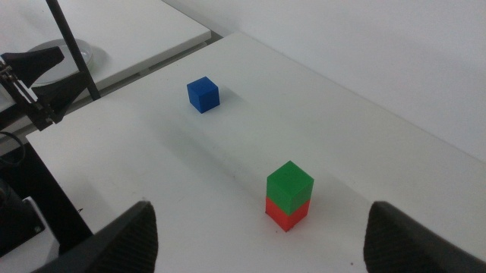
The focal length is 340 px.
Prompt: Leave the leftmost of the two items and take the other. Which one gets taken, the blue cube at pixel 203,91 or the green cube at pixel 289,182?
Response: The green cube.

Prompt: Because of the white dish at pixel 64,69, which side of the frame is the safe lane, left or right?
Response: Right.

Prompt: If this photo were rotated 90 degrees counterclockwise, would the green cube at pixel 289,182 be below or above the blue cube at pixel 203,91?
Response: Above.

